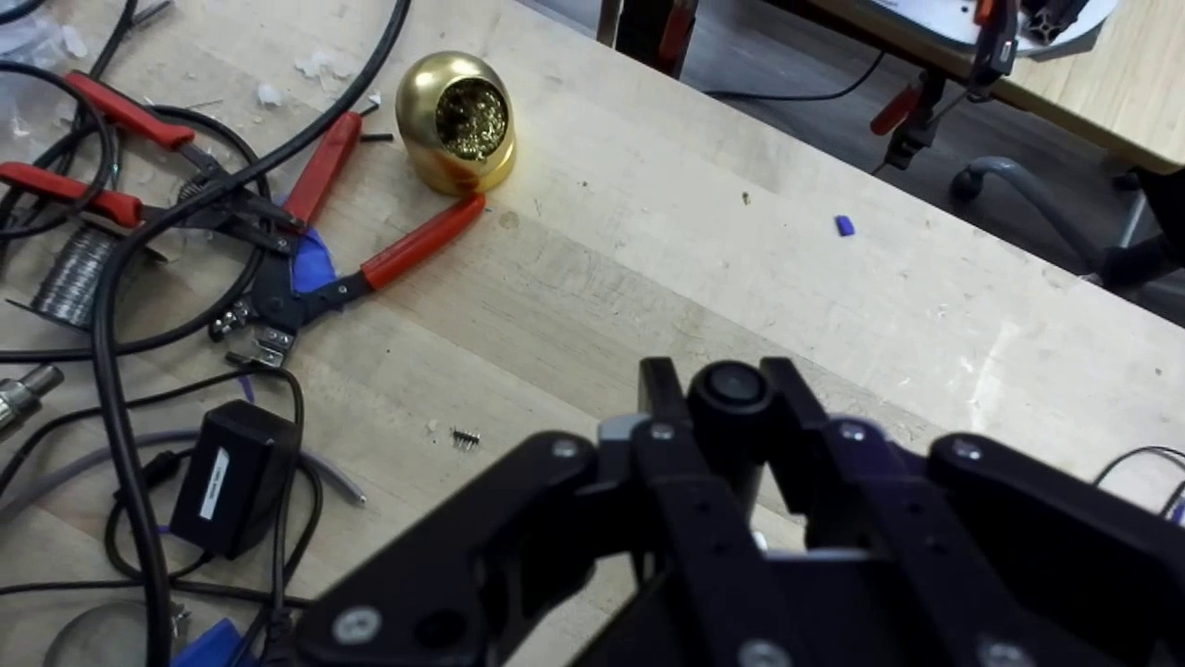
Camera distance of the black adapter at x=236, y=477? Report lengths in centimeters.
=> 33.4 centimeters
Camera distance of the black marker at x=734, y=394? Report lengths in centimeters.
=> 14.5 centimeters
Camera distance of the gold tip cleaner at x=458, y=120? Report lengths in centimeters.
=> 38.3 centimeters
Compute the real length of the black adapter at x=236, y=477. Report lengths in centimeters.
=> 7.5 centimeters
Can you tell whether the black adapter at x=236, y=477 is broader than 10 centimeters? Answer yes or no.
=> no
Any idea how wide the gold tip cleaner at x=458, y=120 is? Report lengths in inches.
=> 2.6 inches
